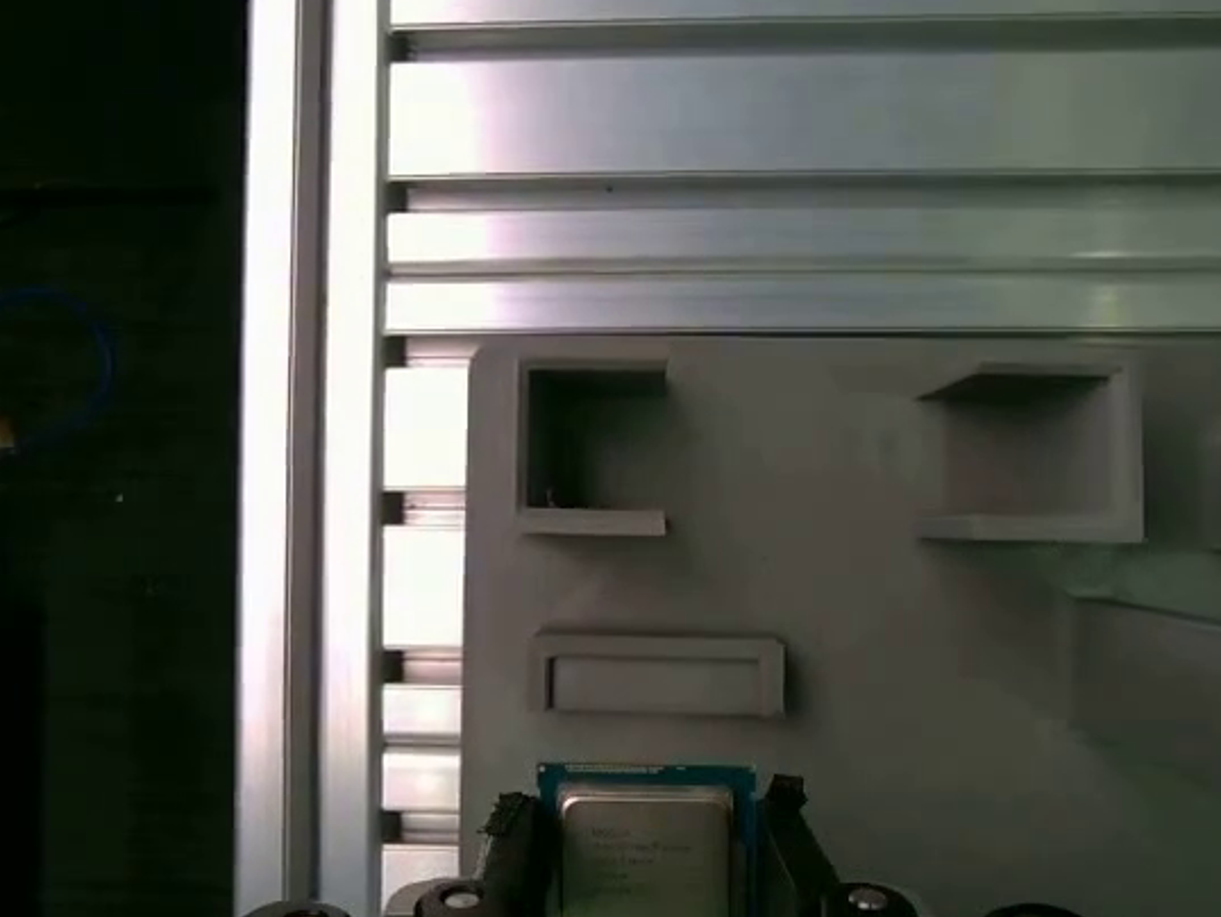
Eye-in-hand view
[request] width of the grey moulded holder block at 1036,452?
[reply] Approximately 1.9 inches.
